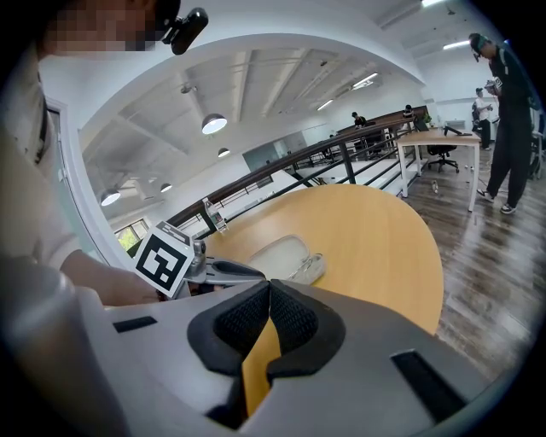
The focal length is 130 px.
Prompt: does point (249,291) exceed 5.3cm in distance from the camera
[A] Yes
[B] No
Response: A

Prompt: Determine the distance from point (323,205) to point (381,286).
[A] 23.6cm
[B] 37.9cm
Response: B

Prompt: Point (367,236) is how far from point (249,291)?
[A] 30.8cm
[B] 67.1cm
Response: A

